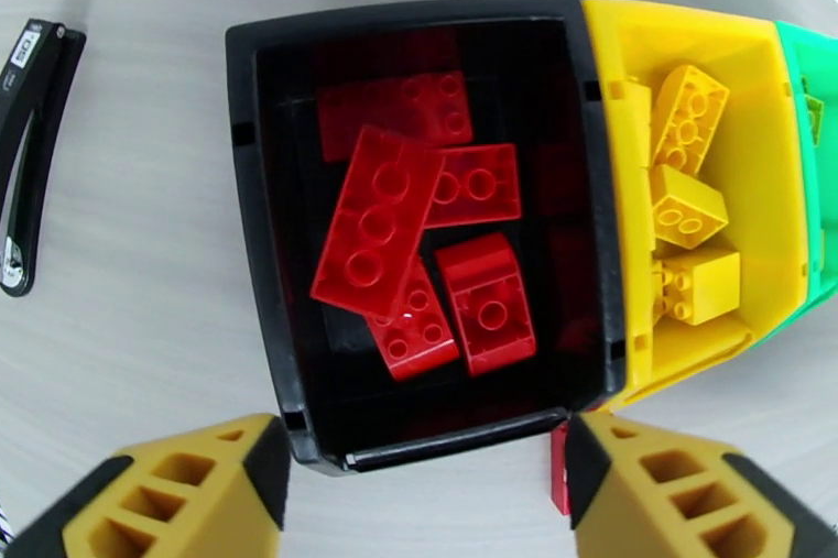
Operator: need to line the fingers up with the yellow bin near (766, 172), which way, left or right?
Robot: My answer: right.
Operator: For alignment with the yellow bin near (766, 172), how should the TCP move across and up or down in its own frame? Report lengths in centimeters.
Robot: Go 17.4 cm right and 2.6 cm up.
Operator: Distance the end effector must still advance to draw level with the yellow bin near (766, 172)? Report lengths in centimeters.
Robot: 10.9 cm.
